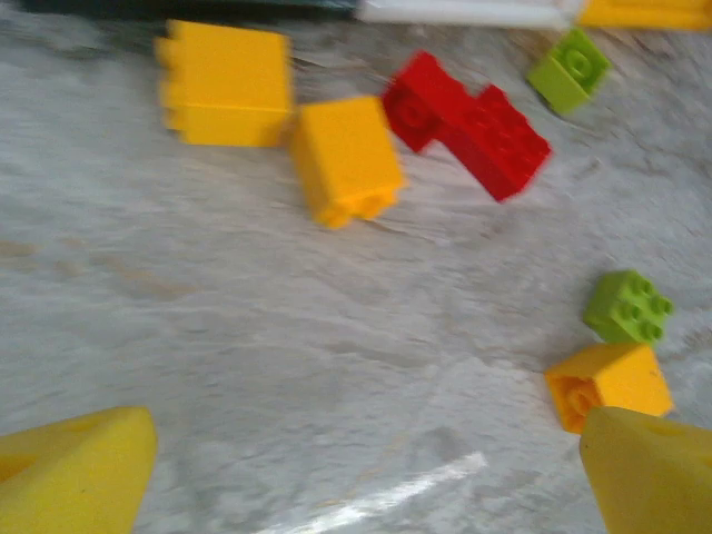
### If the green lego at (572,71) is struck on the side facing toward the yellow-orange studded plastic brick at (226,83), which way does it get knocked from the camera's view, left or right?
right

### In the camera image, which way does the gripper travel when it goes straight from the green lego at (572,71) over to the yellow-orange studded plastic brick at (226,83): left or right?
left

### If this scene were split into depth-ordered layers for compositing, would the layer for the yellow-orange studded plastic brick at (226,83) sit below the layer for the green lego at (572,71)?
no

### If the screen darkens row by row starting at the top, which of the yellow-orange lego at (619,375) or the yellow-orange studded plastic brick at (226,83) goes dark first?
the yellow-orange studded plastic brick

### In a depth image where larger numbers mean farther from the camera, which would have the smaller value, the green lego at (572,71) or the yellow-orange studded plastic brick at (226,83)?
the yellow-orange studded plastic brick

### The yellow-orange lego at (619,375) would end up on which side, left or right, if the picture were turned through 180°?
left

